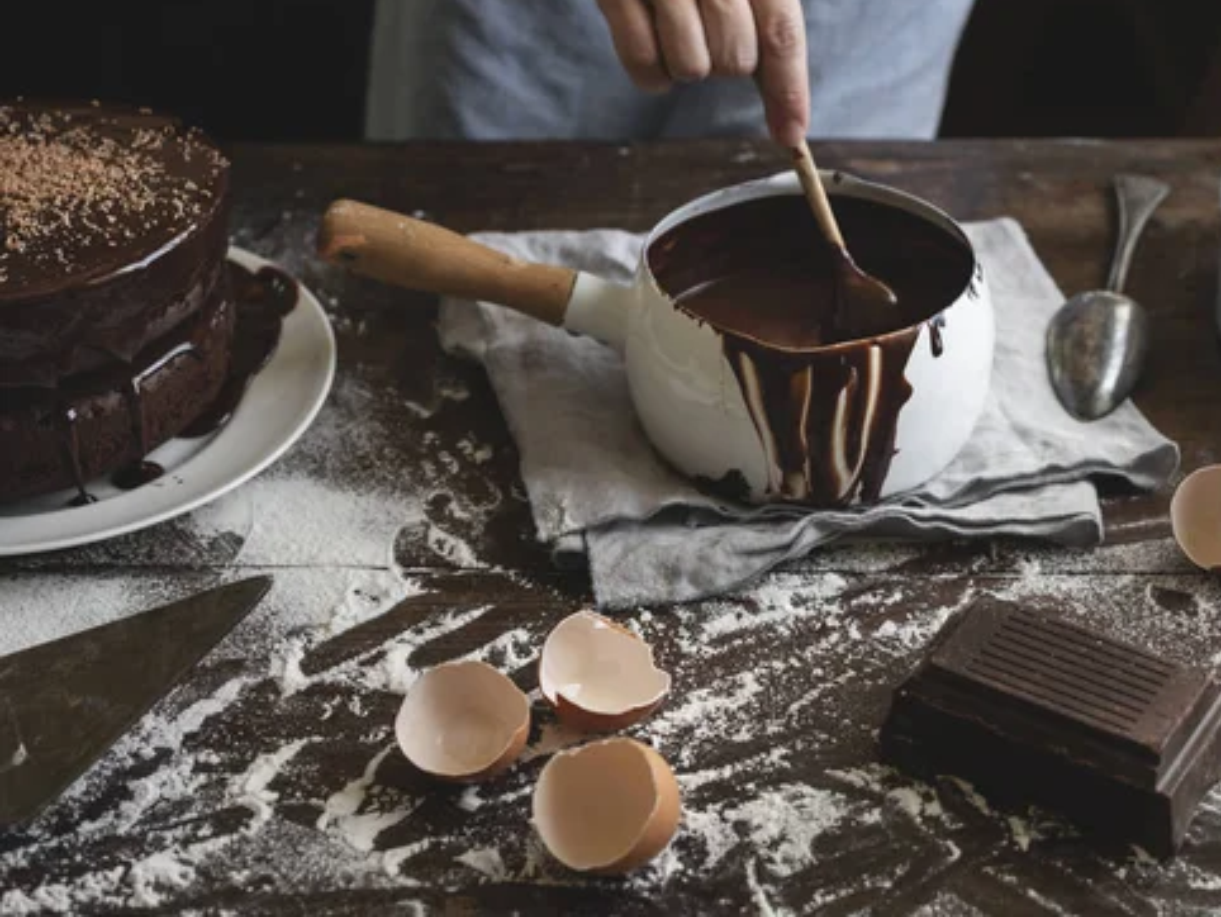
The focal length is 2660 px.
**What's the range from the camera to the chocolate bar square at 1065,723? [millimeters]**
Around 881 mm

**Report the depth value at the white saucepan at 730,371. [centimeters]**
Around 98 cm

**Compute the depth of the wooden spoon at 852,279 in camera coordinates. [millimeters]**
Around 1029 mm

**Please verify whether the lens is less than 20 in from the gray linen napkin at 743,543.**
No

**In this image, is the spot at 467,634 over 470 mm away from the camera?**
Yes

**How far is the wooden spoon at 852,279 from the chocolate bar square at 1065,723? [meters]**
Around 0.22 m

